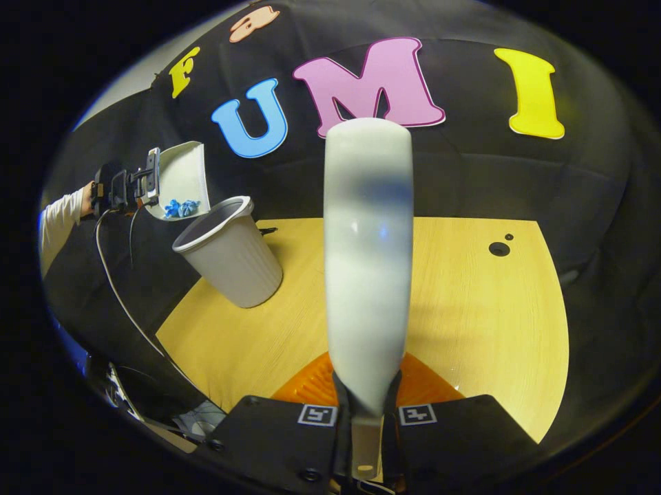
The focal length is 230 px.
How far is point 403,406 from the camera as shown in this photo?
0.206 ft

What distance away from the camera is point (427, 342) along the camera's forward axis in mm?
312

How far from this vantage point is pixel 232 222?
16.50 inches

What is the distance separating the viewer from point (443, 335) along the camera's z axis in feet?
1.017

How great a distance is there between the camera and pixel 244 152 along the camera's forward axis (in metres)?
0.670

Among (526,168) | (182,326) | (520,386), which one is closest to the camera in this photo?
(520,386)

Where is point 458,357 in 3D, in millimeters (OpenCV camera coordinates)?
(197, 203, 267)

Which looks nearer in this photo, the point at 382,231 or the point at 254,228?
the point at 382,231

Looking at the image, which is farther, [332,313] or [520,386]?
[520,386]

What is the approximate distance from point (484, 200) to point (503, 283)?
0.279 meters

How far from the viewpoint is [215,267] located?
1.415 feet

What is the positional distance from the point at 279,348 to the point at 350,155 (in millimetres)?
426

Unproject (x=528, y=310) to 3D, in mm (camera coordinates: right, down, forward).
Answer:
(360, 133, 267)

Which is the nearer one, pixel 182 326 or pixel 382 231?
pixel 382 231

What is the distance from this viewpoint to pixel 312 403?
0.244 ft

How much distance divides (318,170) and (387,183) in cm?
59.8

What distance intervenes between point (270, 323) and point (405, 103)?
64.5 centimetres

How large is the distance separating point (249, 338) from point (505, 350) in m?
0.511

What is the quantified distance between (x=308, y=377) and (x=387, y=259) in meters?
0.082

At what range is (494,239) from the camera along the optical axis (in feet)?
1.452

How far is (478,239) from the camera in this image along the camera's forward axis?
0.461 m

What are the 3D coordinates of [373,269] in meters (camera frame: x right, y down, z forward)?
(0.018, 0.011, 0.089)

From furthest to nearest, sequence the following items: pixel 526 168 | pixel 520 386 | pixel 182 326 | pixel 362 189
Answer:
pixel 182 326, pixel 526 168, pixel 520 386, pixel 362 189
